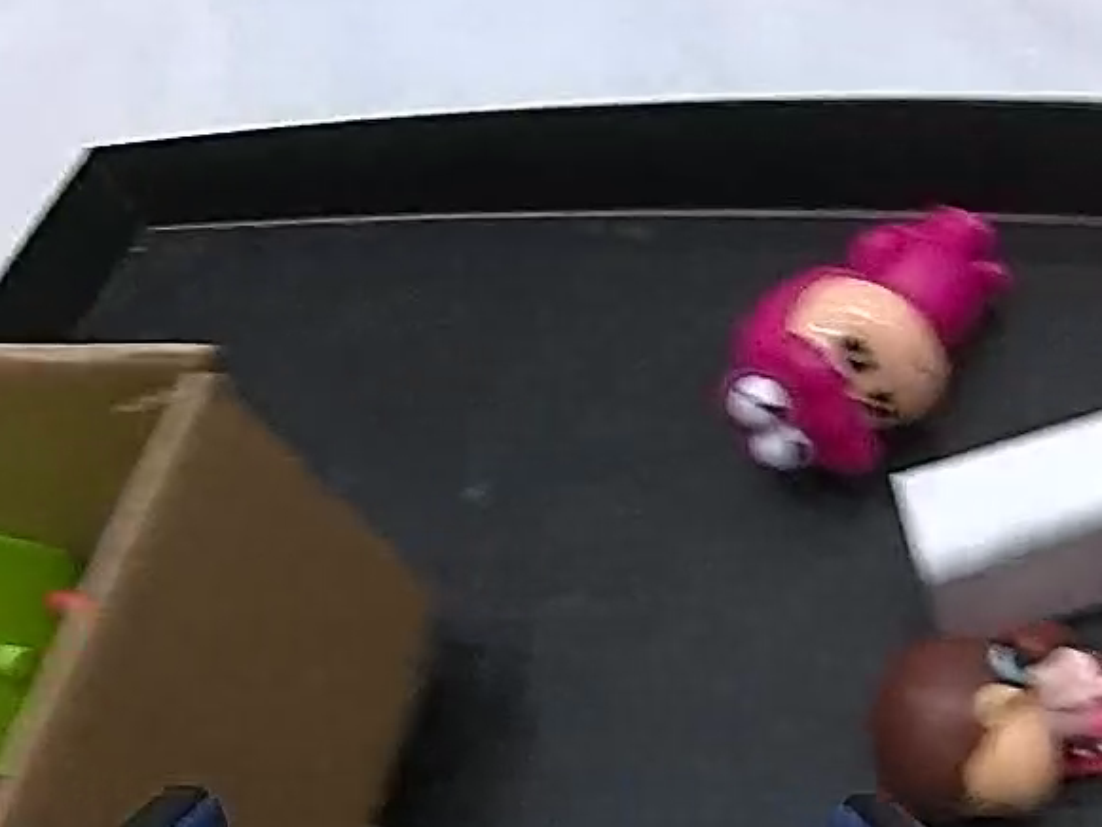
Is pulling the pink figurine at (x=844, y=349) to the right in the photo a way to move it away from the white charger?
no

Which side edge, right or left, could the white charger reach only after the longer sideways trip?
left

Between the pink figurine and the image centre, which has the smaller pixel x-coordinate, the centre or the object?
the centre

